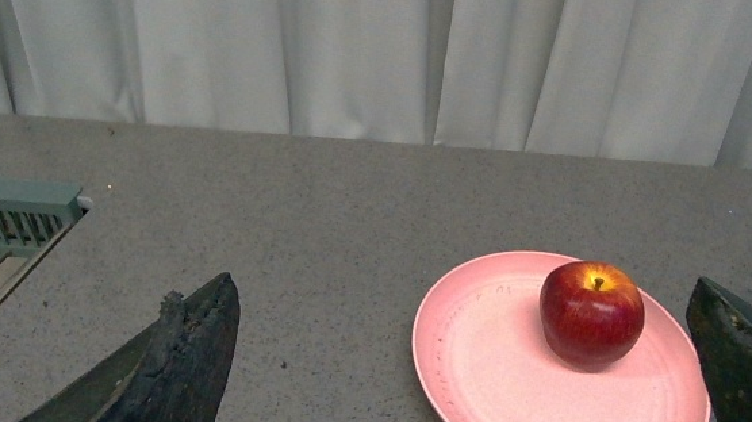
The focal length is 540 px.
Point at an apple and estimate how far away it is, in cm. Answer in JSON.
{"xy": [591, 305], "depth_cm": 39.9}
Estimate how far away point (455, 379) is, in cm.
41.5
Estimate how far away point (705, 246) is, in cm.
59.0
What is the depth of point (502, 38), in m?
0.66
